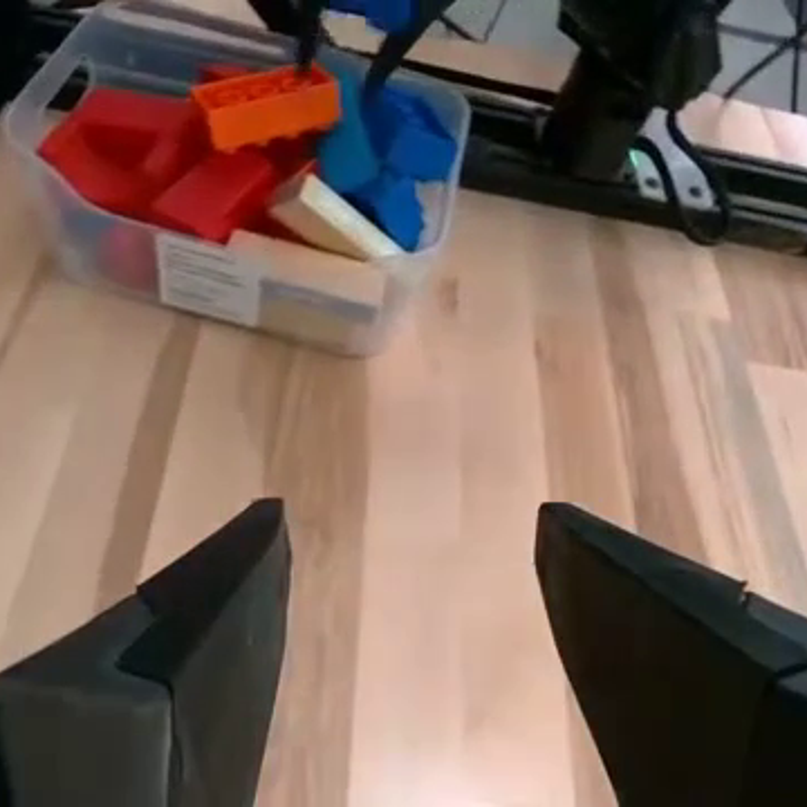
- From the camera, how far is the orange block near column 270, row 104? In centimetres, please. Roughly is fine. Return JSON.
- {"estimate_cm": 33}
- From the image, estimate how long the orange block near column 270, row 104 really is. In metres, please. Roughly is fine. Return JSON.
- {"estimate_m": 0.06}
